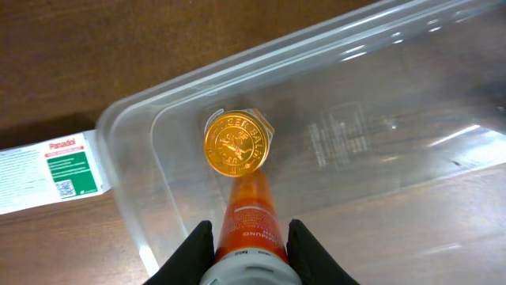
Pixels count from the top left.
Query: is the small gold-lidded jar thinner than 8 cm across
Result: yes
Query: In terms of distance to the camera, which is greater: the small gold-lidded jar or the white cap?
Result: the small gold-lidded jar
